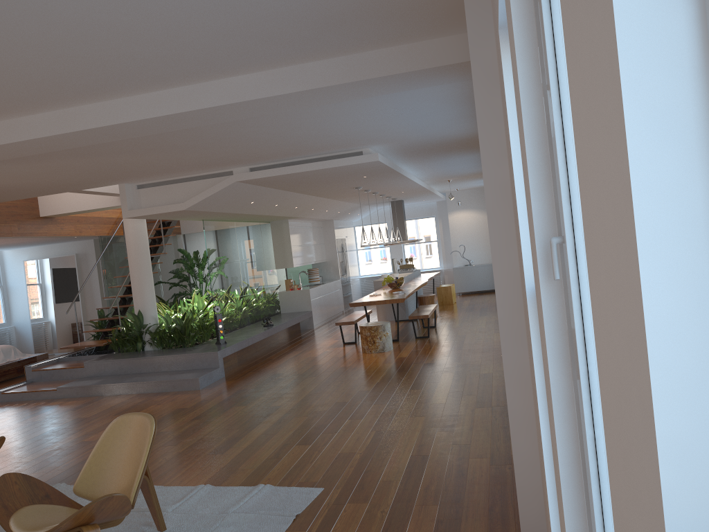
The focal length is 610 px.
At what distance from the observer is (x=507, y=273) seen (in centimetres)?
300

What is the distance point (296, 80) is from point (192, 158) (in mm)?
2884

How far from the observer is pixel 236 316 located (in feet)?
34.7

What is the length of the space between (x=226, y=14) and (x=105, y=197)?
6879 millimetres

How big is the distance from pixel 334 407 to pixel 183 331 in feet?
12.5

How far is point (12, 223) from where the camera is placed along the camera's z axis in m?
8.94

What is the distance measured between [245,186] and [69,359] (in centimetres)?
414

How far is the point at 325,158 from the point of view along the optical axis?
7.44 meters

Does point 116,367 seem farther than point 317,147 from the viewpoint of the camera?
Yes

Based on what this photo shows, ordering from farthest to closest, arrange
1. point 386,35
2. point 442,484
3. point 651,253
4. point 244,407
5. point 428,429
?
point 244,407 > point 428,429 > point 442,484 > point 386,35 > point 651,253

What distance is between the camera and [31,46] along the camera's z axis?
321cm

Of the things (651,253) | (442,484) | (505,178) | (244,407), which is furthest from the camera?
(244,407)

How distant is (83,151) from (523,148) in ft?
16.6

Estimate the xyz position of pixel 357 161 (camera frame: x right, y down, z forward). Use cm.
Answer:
(4, -123, 718)

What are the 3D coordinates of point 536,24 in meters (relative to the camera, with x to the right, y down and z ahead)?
(0.41, -0.55, 1.40)

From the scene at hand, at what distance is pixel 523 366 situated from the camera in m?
3.01

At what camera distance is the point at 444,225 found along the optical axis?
16.8 metres

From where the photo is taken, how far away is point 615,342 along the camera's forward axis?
0.50 metres

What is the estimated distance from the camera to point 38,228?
31.0ft

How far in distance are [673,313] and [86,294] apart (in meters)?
14.0

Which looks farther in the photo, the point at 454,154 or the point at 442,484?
the point at 454,154

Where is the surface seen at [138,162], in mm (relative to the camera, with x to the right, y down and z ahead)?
(-2280, -1091, 6469)

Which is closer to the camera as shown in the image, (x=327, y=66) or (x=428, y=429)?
(x=327, y=66)
